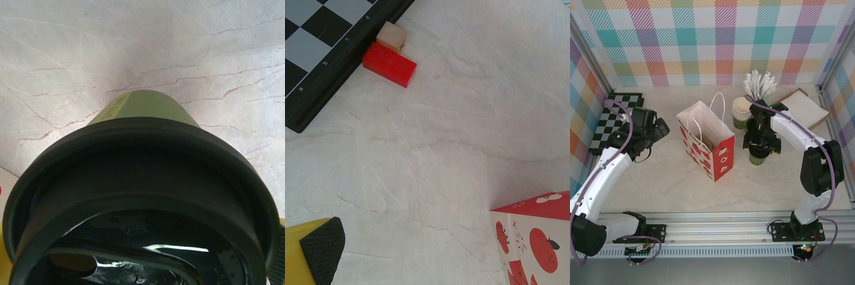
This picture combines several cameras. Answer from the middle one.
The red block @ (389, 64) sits 30.4 centimetres from the camera.
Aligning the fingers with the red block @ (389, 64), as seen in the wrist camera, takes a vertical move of 3.2 centimetres up.
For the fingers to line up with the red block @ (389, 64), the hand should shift 8.7 centimetres to the left.
